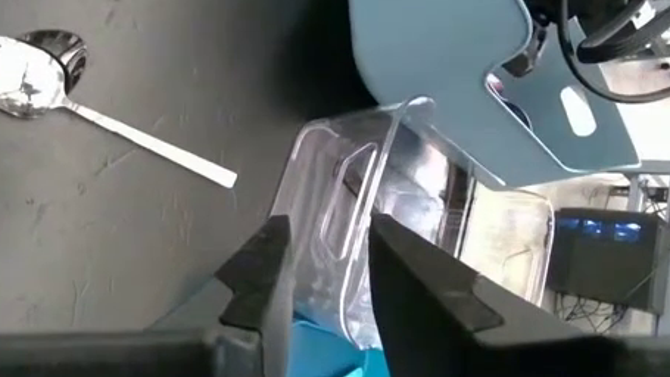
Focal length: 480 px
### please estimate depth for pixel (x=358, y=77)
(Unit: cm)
43.2 centimeters

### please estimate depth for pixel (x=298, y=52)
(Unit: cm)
38.1 centimeters

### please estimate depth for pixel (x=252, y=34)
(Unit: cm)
34.9 centimeters

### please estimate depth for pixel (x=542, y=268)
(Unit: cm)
48.2 centimeters

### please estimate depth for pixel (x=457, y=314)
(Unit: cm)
6.7 centimeters

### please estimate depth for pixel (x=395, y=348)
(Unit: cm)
9.0 centimeters

